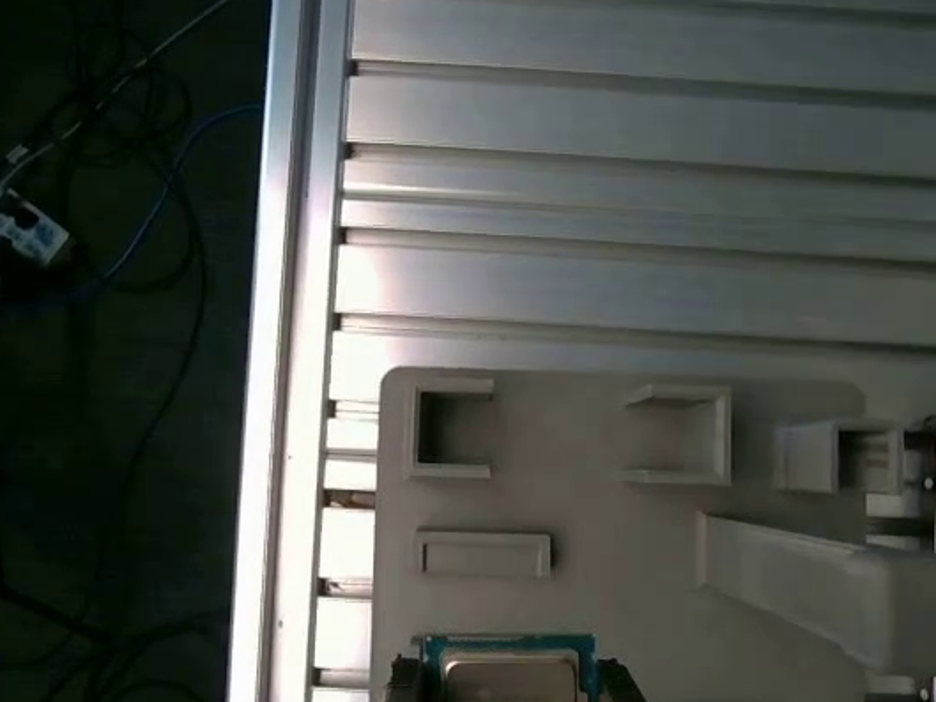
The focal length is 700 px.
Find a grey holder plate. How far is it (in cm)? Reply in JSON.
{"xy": [636, 520], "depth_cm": 30.9}
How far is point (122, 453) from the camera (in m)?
1.159
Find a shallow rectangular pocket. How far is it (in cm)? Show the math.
Location: (485, 554)
Opposite edges: (417, 552), (550, 556)
Apparent size = √((550 − 417)² + (556 − 552)²) = 133 px
True size ≈ 5.6 cm
Distance = focal length × true size / apparent size = 700 × 5.6 / 133 = 29.5 cm
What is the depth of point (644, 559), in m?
0.308
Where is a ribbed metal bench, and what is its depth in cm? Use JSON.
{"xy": [636, 200], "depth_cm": 32.4}
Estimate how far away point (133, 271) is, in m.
1.174
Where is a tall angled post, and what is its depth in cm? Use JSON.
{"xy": [839, 591], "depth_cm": 18.7}
